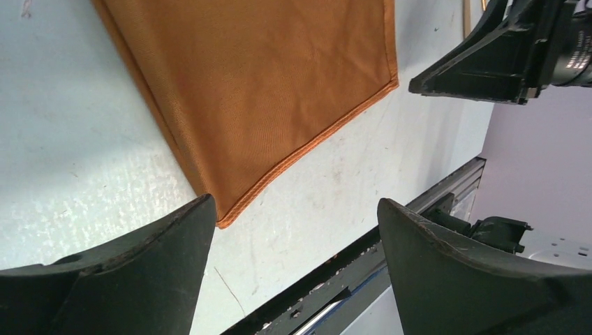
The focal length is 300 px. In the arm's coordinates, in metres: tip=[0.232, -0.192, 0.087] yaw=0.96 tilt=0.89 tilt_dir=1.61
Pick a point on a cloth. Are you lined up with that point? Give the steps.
Cloth: at (257, 72)
Where the gripper would land if it went straight down: (218, 166)
Offset right in the image ≈ 0.038 m
Offset up in the image ≈ 0.056 m
Image right, in the arm's axes = (cos(yaw), sin(yaw)) = (cos(0.96), sin(0.96)) = (0.574, 0.819)
Image up, in the arm's axes = (-sin(yaw), cos(yaw)) = (-0.819, 0.574)
Move = offset right × image right + offset up × image up = 0.038 × (0.574, 0.819) + 0.056 × (-0.819, 0.574) = (-0.024, 0.063) m
Goal = tip + move = (0.232, -0.192) + (-0.024, 0.063) = (0.208, -0.129) m
Length of the move = √((-0.024)² + 0.063²) = 0.067 m
Lined up (within 0.02 m)? 0.067 ≥ 0.02, so no
